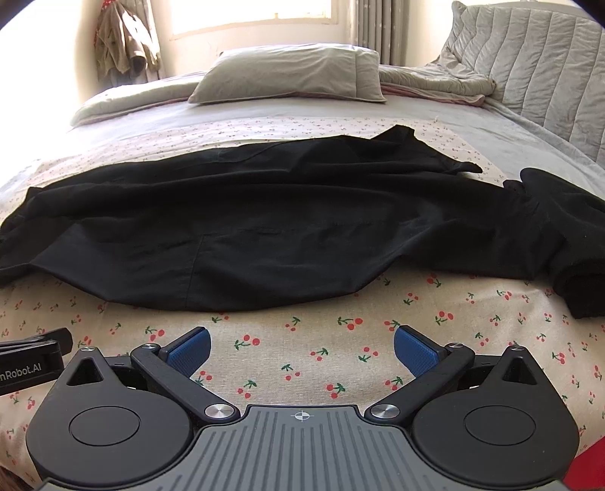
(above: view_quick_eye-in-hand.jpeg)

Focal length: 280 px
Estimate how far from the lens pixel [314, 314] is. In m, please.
0.222 metres

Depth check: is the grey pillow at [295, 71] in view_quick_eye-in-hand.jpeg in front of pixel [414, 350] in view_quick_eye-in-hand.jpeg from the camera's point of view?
no

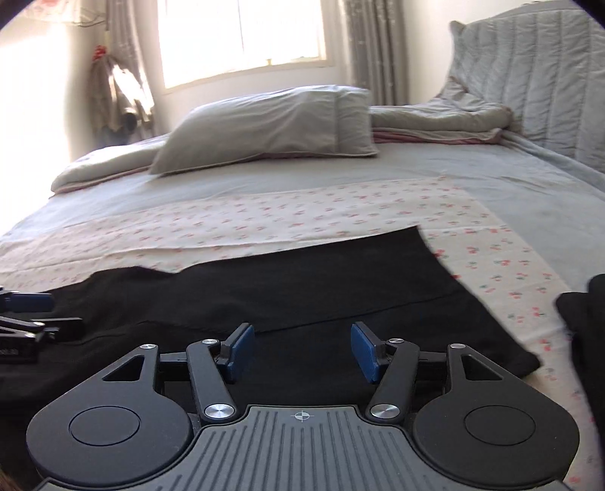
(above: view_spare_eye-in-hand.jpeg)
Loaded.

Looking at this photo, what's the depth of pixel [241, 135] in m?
0.706 metres

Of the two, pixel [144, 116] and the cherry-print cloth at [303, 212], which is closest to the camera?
the cherry-print cloth at [303, 212]

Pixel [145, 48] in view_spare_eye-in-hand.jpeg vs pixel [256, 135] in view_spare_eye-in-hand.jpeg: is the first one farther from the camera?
yes

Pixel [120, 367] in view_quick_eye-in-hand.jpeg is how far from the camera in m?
0.074 metres

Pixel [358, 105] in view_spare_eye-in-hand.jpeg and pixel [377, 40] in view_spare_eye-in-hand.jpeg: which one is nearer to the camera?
pixel [358, 105] in view_spare_eye-in-hand.jpeg

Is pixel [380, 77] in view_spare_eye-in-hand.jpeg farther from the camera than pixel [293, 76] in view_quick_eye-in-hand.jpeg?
yes

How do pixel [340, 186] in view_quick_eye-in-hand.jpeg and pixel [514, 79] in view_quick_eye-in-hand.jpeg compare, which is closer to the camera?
pixel [340, 186] in view_quick_eye-in-hand.jpeg

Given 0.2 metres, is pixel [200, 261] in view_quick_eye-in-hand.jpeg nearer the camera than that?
no

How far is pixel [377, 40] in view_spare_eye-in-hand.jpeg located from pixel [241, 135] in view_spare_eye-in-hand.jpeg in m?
1.866 metres

